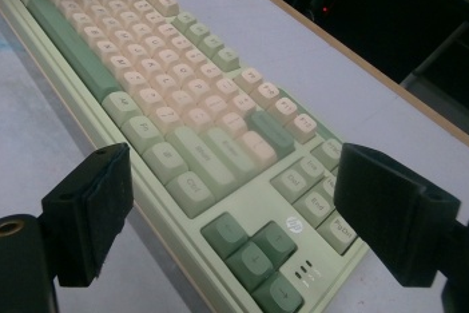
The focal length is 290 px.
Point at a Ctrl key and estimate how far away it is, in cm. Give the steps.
Pixel: (189, 189)
Edge pixels: (178, 177), (203, 210)
Span in pixels = √((203 − 178)² + (210 − 177)²) = 41 px
True span ≈ 2.2 cm
Depth = focal length × true span ÷ span in pixels = 290 × 2.2 ÷ 41 = 15.6 cm
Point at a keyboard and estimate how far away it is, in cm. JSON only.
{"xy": [235, 151], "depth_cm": 17.9}
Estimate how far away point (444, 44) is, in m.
1.27
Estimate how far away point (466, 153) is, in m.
0.35
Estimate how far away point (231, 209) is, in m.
0.16
